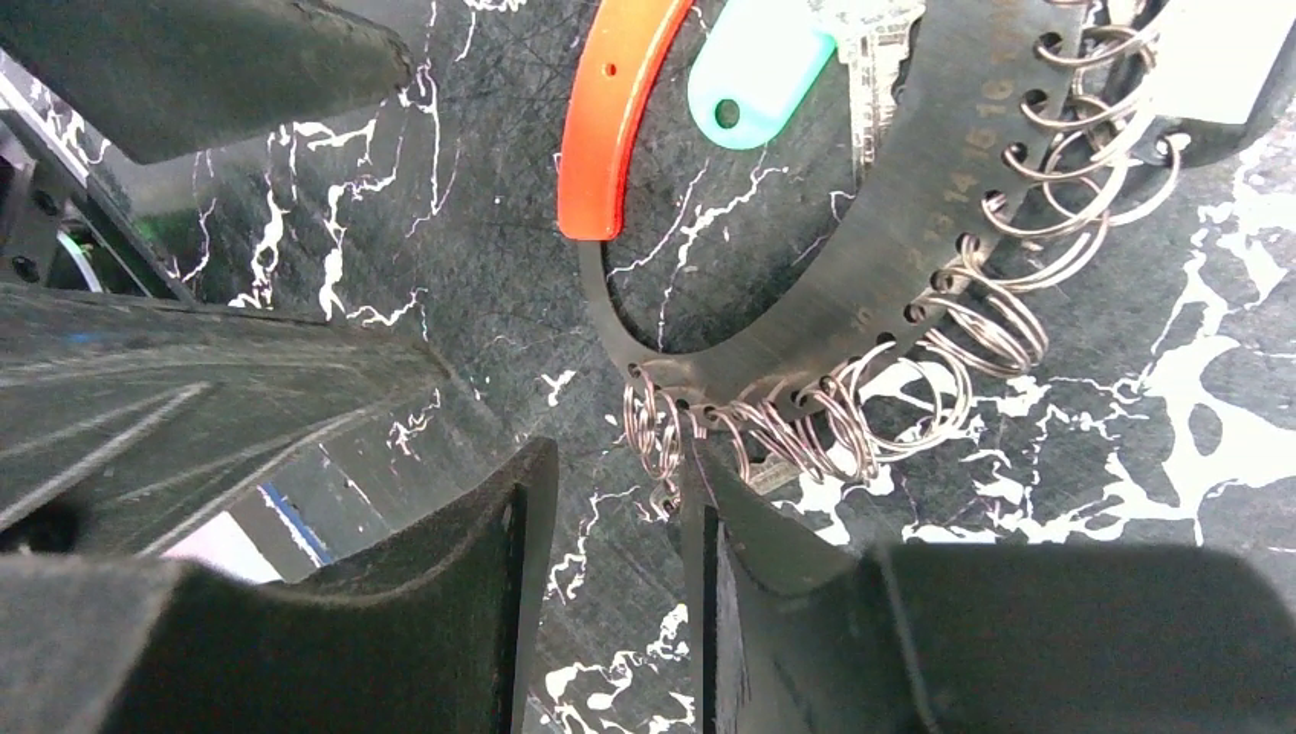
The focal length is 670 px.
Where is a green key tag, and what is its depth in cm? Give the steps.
Pixel: (767, 52)
Endpoints: (708, 38), (800, 99)
Apparent span = sqrt((800 - 708)^2 + (99 - 38)^2) = 110 px
Real span: about 2.2 cm
Depth = focal length * real span / apparent span = 670 * 2.2 / 110 = 13.4 cm
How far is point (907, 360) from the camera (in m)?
0.137
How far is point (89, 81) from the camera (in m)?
0.143
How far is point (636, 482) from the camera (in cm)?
19.2
